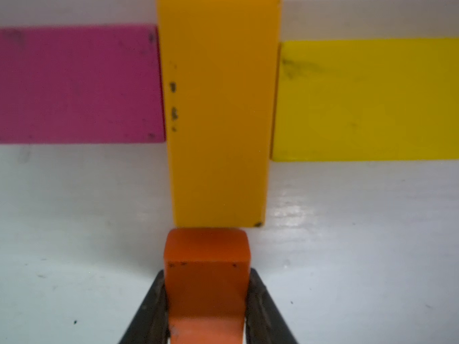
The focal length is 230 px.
Prompt: How far laterally do the gripper fingers have to travel to be aligned with the amber block located at column 217, row 93?
Response: Right: 2 mm

Prompt: Give the depth of the amber block located at column 217, row 93 relative to the camera.
Response: 58 mm

Prompt: tell me up or down in the wrist image to point at the amber block located at column 217, row 93
Response: Up

Prompt: depth of the orange block located at column 205, row 303
Response: 80 mm

